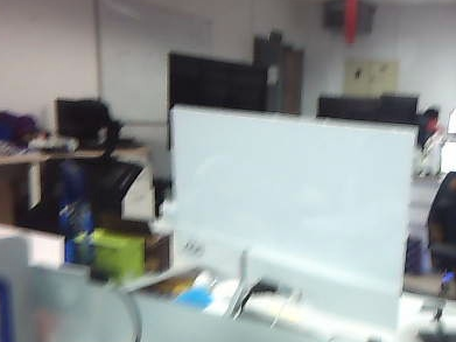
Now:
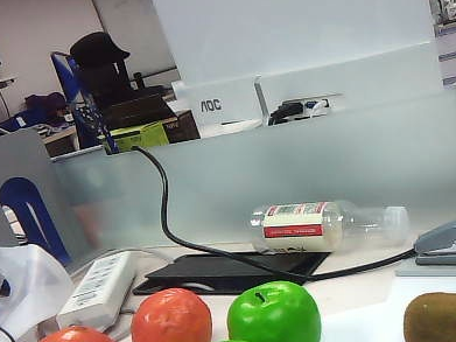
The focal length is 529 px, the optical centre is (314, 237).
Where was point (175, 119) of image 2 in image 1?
[156, 241]
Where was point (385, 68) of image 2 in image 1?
[356, 293]
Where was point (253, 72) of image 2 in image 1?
[242, 244]
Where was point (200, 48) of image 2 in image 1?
[202, 201]
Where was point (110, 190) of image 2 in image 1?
[79, 310]
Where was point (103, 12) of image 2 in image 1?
[104, 56]
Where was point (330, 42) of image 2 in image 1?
[317, 252]
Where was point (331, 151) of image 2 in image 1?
out of view
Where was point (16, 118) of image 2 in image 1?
out of view
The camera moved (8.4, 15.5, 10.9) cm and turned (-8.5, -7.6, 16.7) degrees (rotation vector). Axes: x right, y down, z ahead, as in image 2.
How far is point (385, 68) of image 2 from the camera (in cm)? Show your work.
Match in image 1: (356, 293)
Lens distortion: small
With the camera's turn undone = (356, 293) rotated by (8.5, 7.6, -16.7) degrees = (430, 191)
Shift in y = 191 - 68 = 123 px
Pixels from centre = 191 - 237 = -46 px
Depth = (focal length · move down - pixels from centre · move ahead) / shift = (529 · 15.5 - (-46) · 10.9) / 123 = (8199.5 - (-501.4)) / 123 = 8700.9 / 123 = 70.7 cm
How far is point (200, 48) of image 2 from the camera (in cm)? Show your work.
Match in image 1: (202, 201)
Lens distortion: small
With the camera's turn undone = (202, 201) rotated by (8.5, 7.6, -16.7) degrees = (255, 147)
Shift in y = 147 - 48 = 99 px
Pixels from centre = 147 - 237 = -90 px
Depth = (focal length · move down - pixels from centre · move ahead) / shift = (529 · 15.5 - (-90) · 10.9) / 99 = (8199.5 - (-981)) / 99 = 9180.5 / 99 = 92.7 cm
